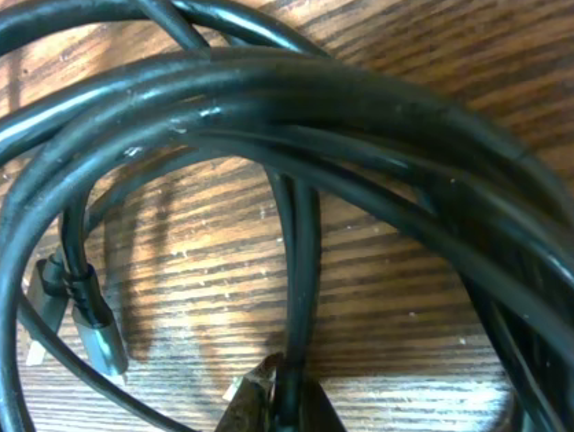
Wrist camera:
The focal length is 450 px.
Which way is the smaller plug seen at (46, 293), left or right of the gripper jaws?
Left
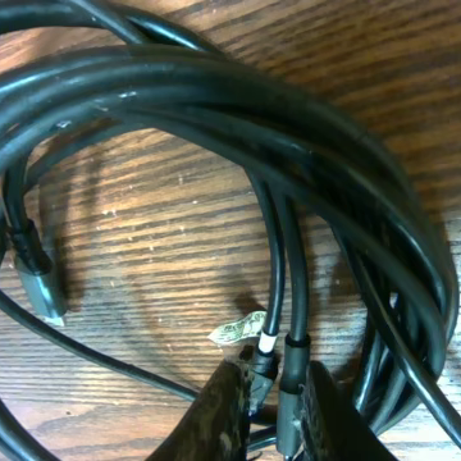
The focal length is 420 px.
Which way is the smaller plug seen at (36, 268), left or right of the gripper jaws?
Left
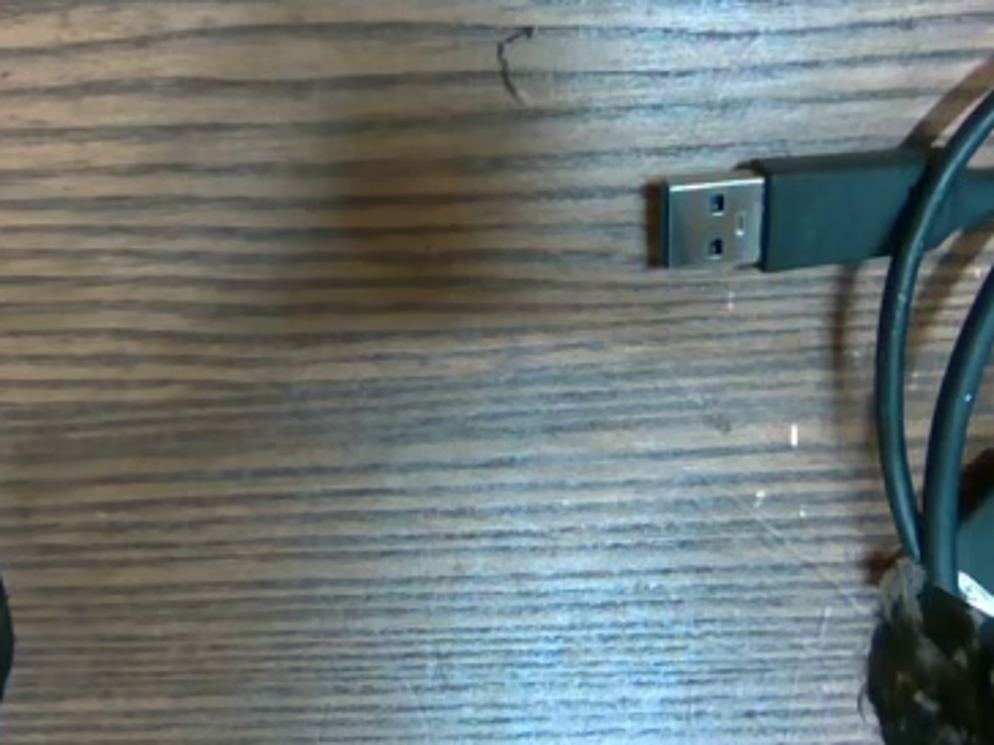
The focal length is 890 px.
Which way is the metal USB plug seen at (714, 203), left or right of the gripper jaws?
Right
